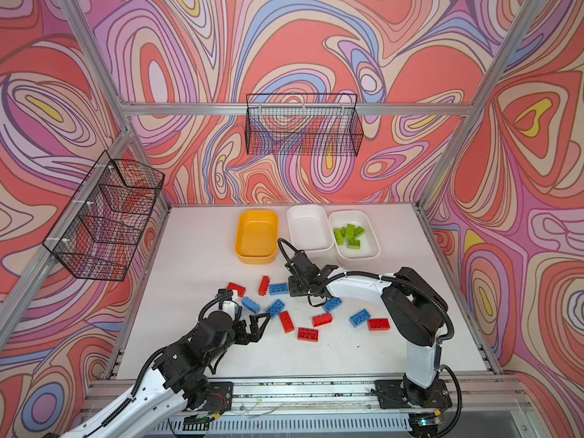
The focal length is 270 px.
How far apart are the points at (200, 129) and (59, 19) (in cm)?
44.9
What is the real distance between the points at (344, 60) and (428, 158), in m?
0.55
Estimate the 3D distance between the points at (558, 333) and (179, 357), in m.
0.89
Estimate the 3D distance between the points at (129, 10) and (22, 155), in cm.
48.8
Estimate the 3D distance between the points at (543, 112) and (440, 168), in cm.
43.3
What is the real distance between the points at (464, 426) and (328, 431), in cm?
35.7
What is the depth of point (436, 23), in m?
0.78
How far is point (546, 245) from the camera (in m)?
0.68
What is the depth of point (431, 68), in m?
0.87
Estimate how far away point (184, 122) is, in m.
0.99
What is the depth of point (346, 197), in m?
1.25
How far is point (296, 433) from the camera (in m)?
0.70
